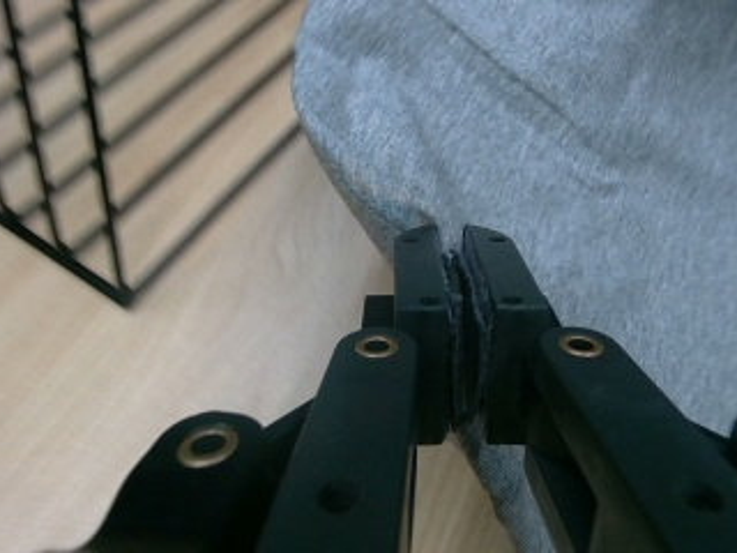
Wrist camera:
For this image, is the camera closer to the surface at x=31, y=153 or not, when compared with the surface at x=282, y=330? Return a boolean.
false
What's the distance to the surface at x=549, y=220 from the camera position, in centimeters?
18.7 centimeters
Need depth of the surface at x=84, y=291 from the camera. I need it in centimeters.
19.1 centimeters
